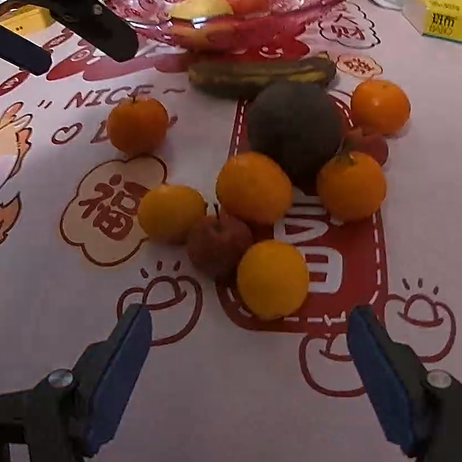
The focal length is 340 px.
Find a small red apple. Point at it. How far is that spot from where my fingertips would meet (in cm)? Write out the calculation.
Where the fingertips would meet: at (251, 313), depth ≈ 12.9 cm
Small red apple: at (218, 243), depth ≈ 16.0 cm
Ahead = object depth - fingertip depth = 16.0 - 12.9 = 3.1 cm
Right of the fingertips ≈ -1.5 cm
Down from the fingertips ≈ -2.5 cm
Straight-line distance = √(ahead² + right² + down²) = √(3.1² + (-1.5)² + (-2.5)²) = 4.3 cm
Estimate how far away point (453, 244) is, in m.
0.178
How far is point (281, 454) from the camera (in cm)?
11.9
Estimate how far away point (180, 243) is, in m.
0.188
